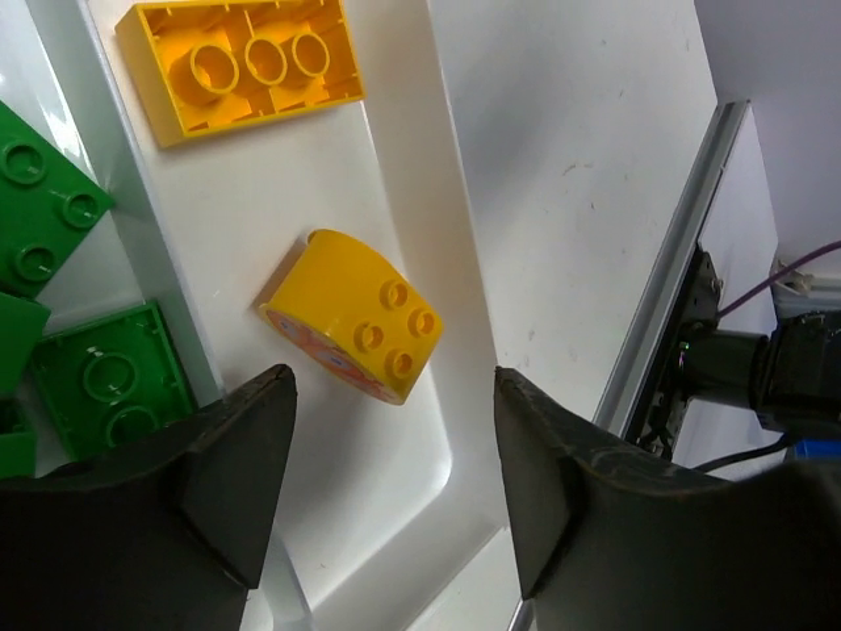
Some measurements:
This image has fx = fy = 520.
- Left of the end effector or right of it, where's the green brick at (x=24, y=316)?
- Looks like left.
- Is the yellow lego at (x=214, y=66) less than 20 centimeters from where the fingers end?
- yes
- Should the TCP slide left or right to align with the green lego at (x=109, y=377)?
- I'd say left.
